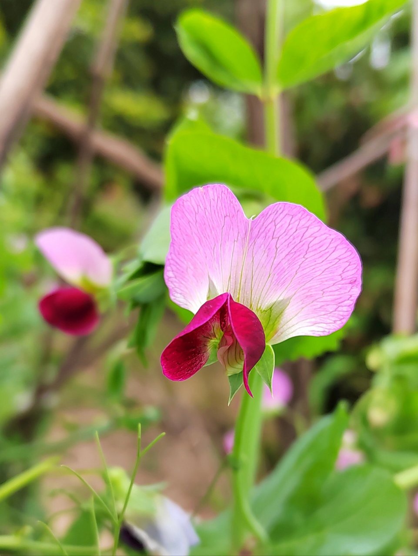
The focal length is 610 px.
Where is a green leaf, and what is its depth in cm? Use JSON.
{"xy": [237, 170], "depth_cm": 13.7}
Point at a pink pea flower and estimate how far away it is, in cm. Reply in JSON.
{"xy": [252, 279], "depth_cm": 10.2}
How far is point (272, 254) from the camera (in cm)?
9.8
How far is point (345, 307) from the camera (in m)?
0.097
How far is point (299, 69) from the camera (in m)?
0.152
